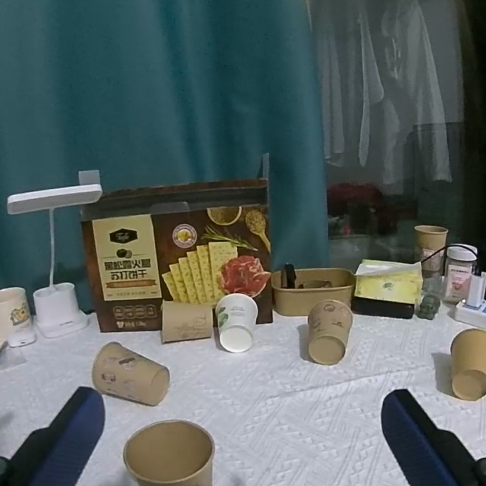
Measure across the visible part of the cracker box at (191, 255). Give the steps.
Actual span: about 32.8 cm
Opposite edges: (86, 262), (269, 250)
Span in the image = sqrt((269 - 86)^2 + (262 - 250)^2) = 183 px
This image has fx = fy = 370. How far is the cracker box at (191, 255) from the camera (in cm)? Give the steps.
Distance = focal length * actual span / span in the image = 370 * 32.8 / 183 = 66.3 cm
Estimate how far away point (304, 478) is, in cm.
32.1
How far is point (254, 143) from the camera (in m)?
0.67
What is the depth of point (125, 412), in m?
0.44
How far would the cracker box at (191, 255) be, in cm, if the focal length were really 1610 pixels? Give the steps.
Distance = focal length * actual span / span in the image = 1610 * 32.8 / 183 = 288.6 cm
